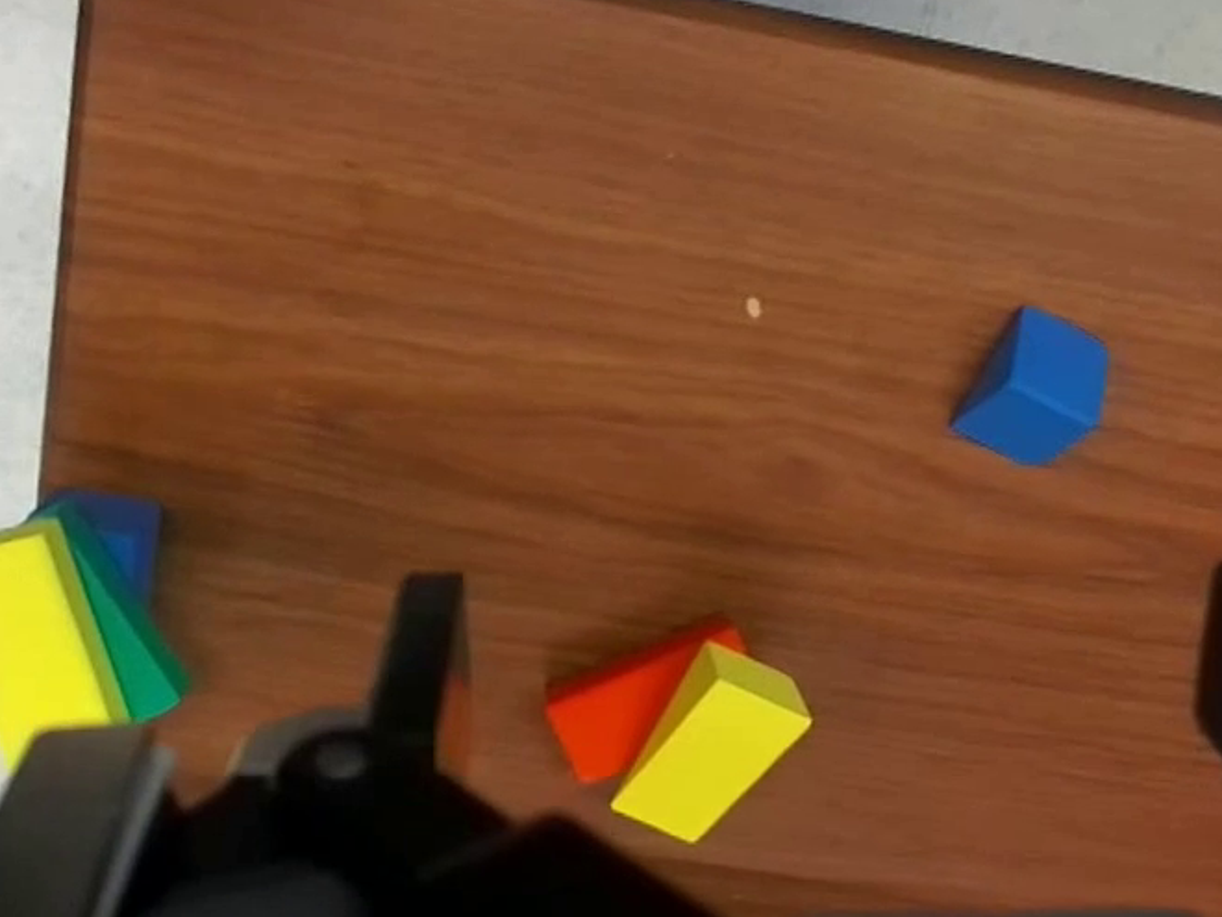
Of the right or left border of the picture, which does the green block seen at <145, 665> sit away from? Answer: Right
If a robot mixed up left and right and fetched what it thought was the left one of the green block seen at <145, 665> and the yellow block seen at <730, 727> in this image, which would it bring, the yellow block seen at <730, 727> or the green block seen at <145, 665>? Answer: The yellow block
